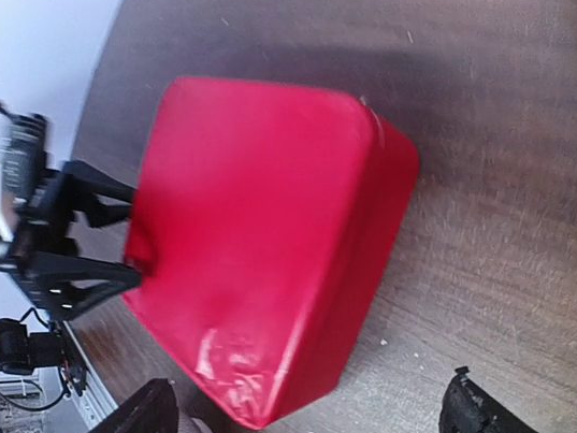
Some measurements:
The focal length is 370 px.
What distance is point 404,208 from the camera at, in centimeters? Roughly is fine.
About 20 cm from the camera.
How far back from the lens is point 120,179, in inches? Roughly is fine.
17 in or so.
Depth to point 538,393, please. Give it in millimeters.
Roughly 141 mm.
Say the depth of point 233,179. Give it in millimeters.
198 mm.
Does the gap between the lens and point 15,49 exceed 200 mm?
yes
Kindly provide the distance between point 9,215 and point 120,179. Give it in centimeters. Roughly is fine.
Around 23 cm, point to point.
